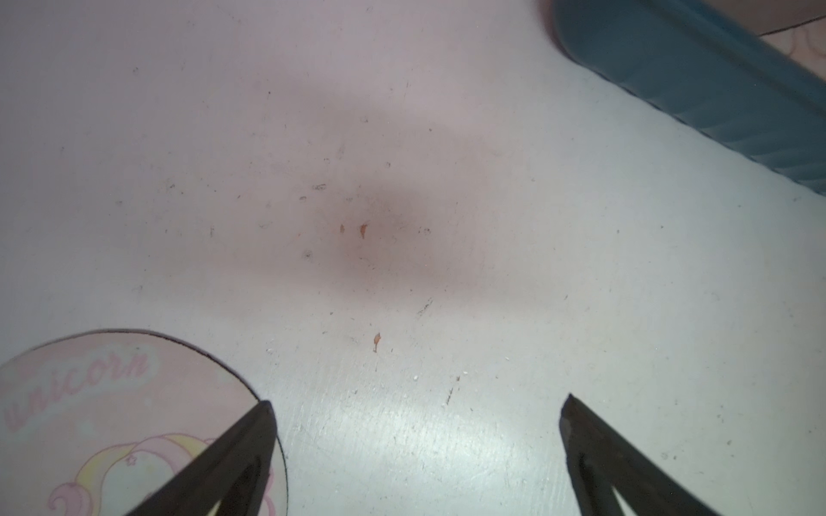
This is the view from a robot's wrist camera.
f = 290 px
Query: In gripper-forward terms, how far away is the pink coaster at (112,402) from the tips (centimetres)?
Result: 4.1
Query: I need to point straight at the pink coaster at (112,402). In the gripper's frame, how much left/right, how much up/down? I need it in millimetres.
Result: 161 to the left / 48 down
